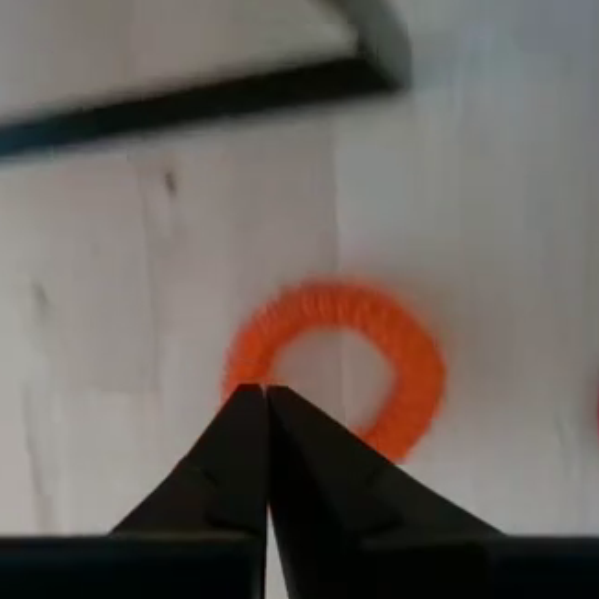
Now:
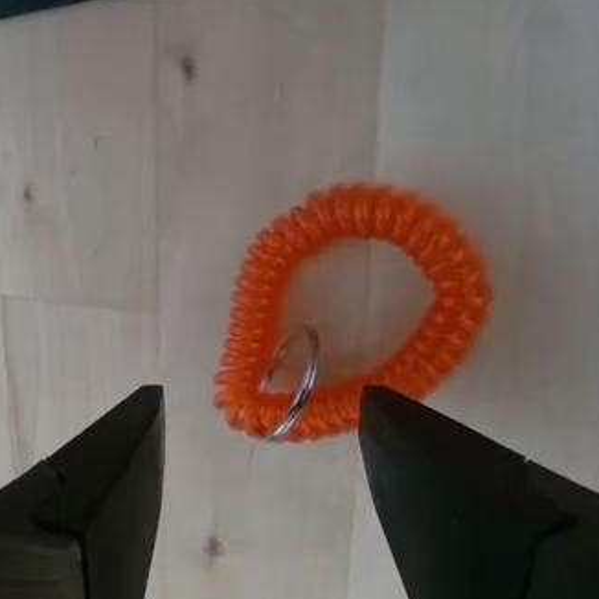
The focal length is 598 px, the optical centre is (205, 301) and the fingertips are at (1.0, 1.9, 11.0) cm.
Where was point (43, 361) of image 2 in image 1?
[60, 438]
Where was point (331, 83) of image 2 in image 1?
[292, 192]
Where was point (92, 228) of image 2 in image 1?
[97, 323]
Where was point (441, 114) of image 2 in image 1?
[388, 216]
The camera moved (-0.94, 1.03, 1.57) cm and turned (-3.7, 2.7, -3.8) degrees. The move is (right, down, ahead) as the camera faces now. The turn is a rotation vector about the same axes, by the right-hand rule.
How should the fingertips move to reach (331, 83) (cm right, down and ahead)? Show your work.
In image 1: (292, 192)
Lens distortion: small
Corrected for the turn = (292, 192) rotated by (3.7, -2.7, 3.8) degrees = (273, 158)
Disparity in y = 158 − 83 = 75 px
Pixels from centre = 158 − 301 = -143 px
Depth = (focal length × move down − pixels from centre × move ahead) / disparity = (598 × 1.03 − (-143) × 1.57) / 75 = (615.94 − (-224.51)) / 75 = 840.45 / 75 = 11.2 cm
Right of the camera = (x − centre x) × depth / focal length = (331 − 205) × 11.2 / 598 = 2.4 cm
Down from the camera = (y − centre y) × depth / focal length = (83 − 301) × 11.2 / 598 = -4.1 cm
From the fingertips = (right, down, depth) − fingertips = (2.4, -4.1, 11.2) − (1.0, 1.9, 11.0) = (1.4, -6.0, 0.2) cm
Between the fingers? no
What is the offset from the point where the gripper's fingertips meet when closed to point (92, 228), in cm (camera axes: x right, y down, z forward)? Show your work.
In image 1: (97, 323)
Lens distortion: small
Corrected for the turn = (97, 323) rotated by (3.7, -2.7, 3.8) degrees = (68, 276)
Disparity in y = 276 − 228 = 48 px
Pixels from centre = 276 − 301 = -25 px
Depth = (focal length × move down − pixels from centre × move ahead) / disparity = (598 × 1.03 − (-25) × 1.57) / 48 = (615.94 − (-39.25)) / 48 = 655.19 / 48 = 13.6 cm
Right of the camera = (x − centre x) × depth / focal length = (92 − 205) × 13.6 / 598 = -2.6 cm
Down from the camera = (y − centre y) × depth / focal length = (228 − 301) × 13.6 / 598 = -1.7 cm
From the fingertips = (right, down, depth) − fingertips = (-2.6, -1.7, 13.6) − (1.0, 1.9, 11.0) = (-3.6, -3.6, 2.6) cm
Between the fingers? no
